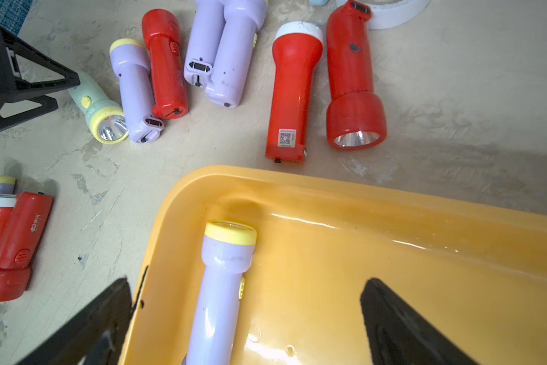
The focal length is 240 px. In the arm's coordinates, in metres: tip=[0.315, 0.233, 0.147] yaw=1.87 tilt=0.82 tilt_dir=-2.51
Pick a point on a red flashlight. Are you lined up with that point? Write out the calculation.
Red flashlight: pixel (356, 121)
Going straight down, the gripper lands at: (296, 265)
Gap right in the picture ≈ 0.058 m
Gap up in the picture ≈ 0.103 m
Picture right, in the arm's axes = (cos(yaw), sin(yaw)) = (cos(1.87), sin(1.87)) = (-0.295, 0.956)
Picture up, in the arm's axes = (-sin(yaw), cos(yaw)) = (-0.956, -0.295)
Move = gap right × picture right + gap up × picture up = 0.058 × (-0.295, 0.956) + 0.103 × (-0.956, -0.295) = (-0.116, 0.025) m
Goal = tip + move = (0.315, 0.233) + (-0.116, 0.025) = (0.199, 0.258) m
Length of the move = √((-0.116)² + 0.025²) = 0.119 m
Lined up (within 0.02 m)? 0.119 ≥ 0.02, so no
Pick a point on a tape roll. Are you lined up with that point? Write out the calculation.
Tape roll: pixel (390, 14)
Going straight down, the gripper lands at: (296, 265)
Gap right in the picture ≈ 0.099 m
Gap up in the picture ≈ 0.205 m
Picture right, in the arm's axes = (cos(yaw), sin(yaw)) = (cos(1.87), sin(1.87)) = (-0.295, 0.956)
Picture up, in the arm's axes = (-sin(yaw), cos(yaw)) = (-0.956, -0.295)
Move = gap right × picture right + gap up × picture up = 0.099 × (-0.295, 0.956) + 0.205 × (-0.956, -0.295) = (-0.225, 0.034) m
Goal = tip + move = (0.315, 0.233) + (-0.225, 0.034) = (0.090, 0.267) m
Length of the move = √((-0.225)² + 0.034²) = 0.228 m
Lined up (within 0.02 m)? 0.228 ≥ 0.02, so no
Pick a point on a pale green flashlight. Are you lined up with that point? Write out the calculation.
Pale green flashlight: pixel (104, 113)
Going straight down, the gripper lands at: (296, 265)
Gap right in the picture ≈ -0.211 m
Gap up in the picture ≈ 0.150 m
Picture right, in the arm's axes = (cos(yaw), sin(yaw)) = (cos(1.87), sin(1.87)) = (-0.295, 0.956)
Picture up, in the arm's axes = (-sin(yaw), cos(yaw)) = (-0.956, -0.295)
Move = gap right × picture right + gap up × picture up = -0.211 × (-0.295, 0.956) + 0.150 × (-0.956, -0.295) = (-0.081, -0.246) m
Goal = tip + move = (0.315, 0.233) + (-0.081, -0.246) = (0.234, -0.013) m
Length of the move = √((-0.081)² + (-0.246)²) = 0.259 m
Lined up (within 0.02 m)? 0.259 ≥ 0.02, so no
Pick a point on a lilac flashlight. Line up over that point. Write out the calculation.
Lilac flashlight: pixel (245, 7)
Going straight down, the gripper lands at: (296, 265)
Gap right in the picture ≈ -0.033 m
Gap up in the picture ≈ 0.235 m
Picture right, in the arm's axes = (cos(yaw), sin(yaw)) = (cos(1.87), sin(1.87)) = (-0.295, 0.956)
Picture up, in the arm's axes = (-sin(yaw), cos(yaw)) = (-0.956, -0.295)
Move = gap right × picture right + gap up × picture up = -0.033 × (-0.295, 0.956) + 0.235 × (-0.956, -0.295) = (-0.215, -0.101) m
Goal = tip + move = (0.315, 0.233) + (-0.215, -0.101) = (0.100, 0.132) m
Length of the move = √((-0.215)² + (-0.101)²) = 0.238 m
Lined up already (within 0.02 m)? 0.238 ≥ 0.02, so no
